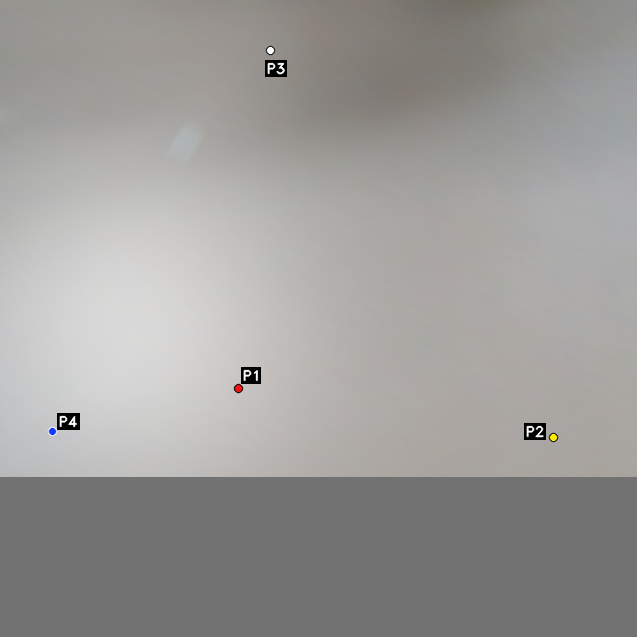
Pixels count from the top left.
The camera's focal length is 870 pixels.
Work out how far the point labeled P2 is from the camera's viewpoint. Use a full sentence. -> The distance between the lens and the point labeled P2 is 31.9 cm.
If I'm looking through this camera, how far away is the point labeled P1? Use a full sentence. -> The estimated depth of the point labeled P1 from the camera is 30.4 cm.
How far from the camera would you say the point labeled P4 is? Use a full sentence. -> The point labeled P4 has a depth from the camera of 29.5 cm.
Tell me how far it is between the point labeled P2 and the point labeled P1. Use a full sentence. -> The distance separating the point labeled P2 and the point labeled P1 is roughly 11.5 cm.
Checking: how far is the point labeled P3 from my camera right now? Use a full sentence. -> The camera's distance to the point labeled P3 comes out to 31.0 cm.
